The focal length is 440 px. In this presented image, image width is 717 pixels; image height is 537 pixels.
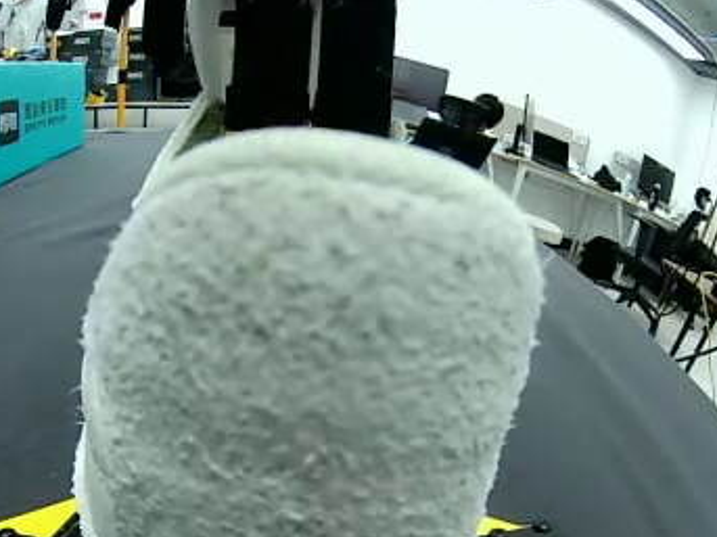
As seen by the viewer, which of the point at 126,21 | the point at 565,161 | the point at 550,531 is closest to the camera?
the point at 550,531

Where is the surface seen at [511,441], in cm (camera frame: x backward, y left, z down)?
(-18.1, -7.2, 7.4)

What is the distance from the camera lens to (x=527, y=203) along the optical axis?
3548 mm

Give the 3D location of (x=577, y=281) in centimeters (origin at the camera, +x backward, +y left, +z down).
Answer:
(-43.8, -24.0, 0.4)

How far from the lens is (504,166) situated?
3.245 metres

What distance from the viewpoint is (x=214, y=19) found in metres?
0.110

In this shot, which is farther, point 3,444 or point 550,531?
point 3,444

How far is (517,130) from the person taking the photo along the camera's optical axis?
3.177 m

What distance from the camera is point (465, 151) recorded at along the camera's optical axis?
7.504 ft

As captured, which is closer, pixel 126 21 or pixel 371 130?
pixel 371 130

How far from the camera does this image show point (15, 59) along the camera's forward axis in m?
2.330

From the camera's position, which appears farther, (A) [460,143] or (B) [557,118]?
(B) [557,118]

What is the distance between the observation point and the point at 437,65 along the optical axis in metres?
3.123

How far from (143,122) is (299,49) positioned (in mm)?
3195

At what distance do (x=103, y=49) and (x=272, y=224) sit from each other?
3.039m

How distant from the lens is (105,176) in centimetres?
46.0

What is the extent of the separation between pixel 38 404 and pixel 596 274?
12.806ft

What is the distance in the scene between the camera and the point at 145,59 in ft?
7.555

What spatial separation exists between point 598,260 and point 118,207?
3731 mm

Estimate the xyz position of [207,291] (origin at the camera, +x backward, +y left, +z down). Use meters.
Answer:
(-0.044, 0.015, 0.002)

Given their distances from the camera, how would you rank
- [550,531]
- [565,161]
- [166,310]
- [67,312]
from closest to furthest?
[166,310] → [550,531] → [67,312] → [565,161]

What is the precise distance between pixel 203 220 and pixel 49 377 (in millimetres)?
162

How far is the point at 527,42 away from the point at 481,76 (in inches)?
23.08
